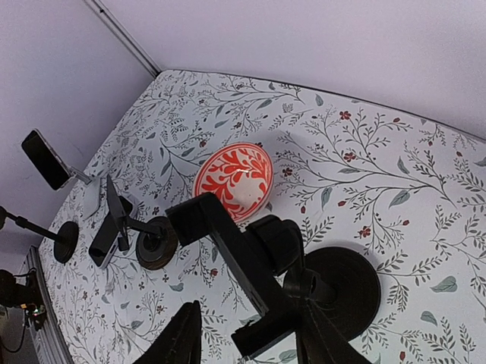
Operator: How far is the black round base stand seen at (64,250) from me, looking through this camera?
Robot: That's 51 cm.
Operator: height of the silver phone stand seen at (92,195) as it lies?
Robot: It's 9 cm tall.
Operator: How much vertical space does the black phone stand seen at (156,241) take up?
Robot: It's 13 cm tall.
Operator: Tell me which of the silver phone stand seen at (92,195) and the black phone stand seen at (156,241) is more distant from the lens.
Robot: It's the silver phone stand.
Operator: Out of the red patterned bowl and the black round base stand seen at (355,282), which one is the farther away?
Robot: I'd go with the red patterned bowl.
